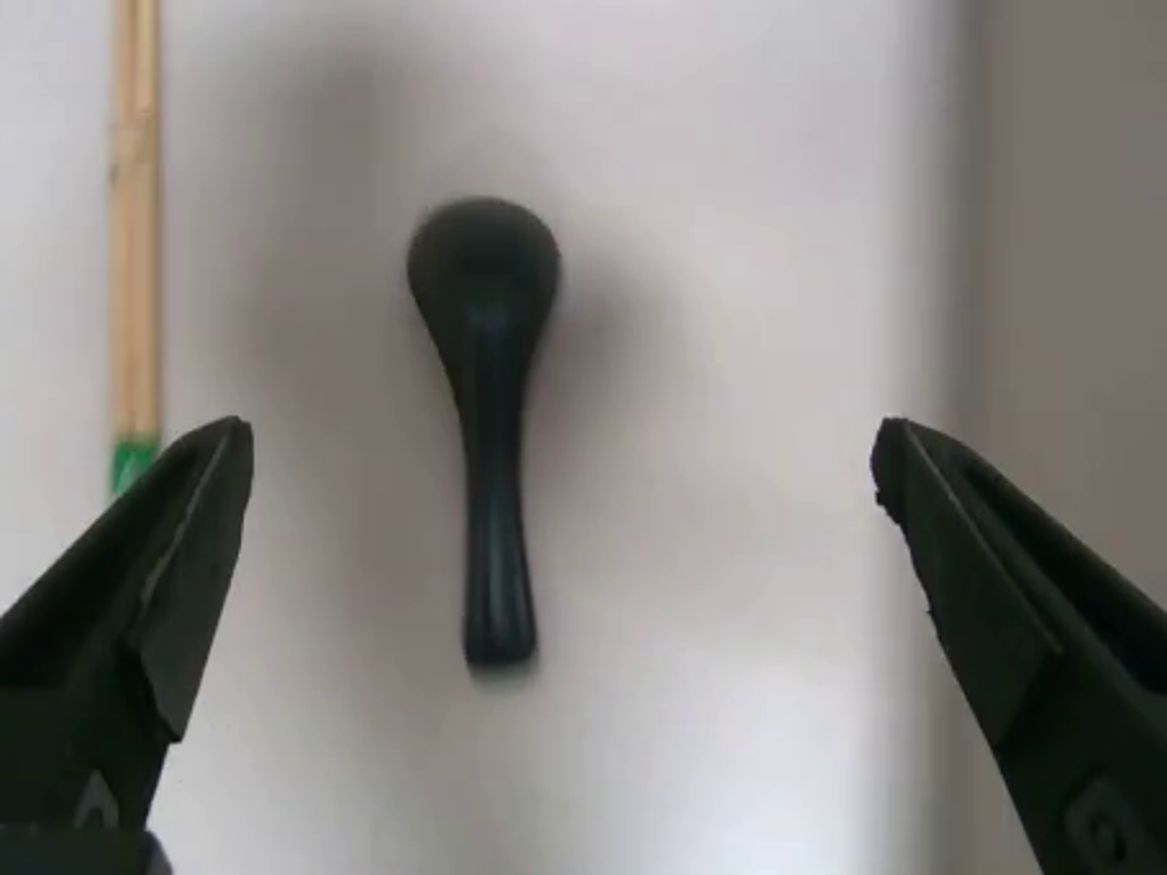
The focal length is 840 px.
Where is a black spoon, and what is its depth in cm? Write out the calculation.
Location: (486, 260)
Edge pixels: (483, 198), (483, 665)
Span in the image = 665 − 198 = 467 px
Physical span ≈ 14.6 cm
Depth = focal length × physical span / span in the image = 840 × 14.6 / 467 = 26.3 cm
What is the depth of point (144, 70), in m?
0.264
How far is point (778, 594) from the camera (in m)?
0.264
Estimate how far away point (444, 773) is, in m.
0.256
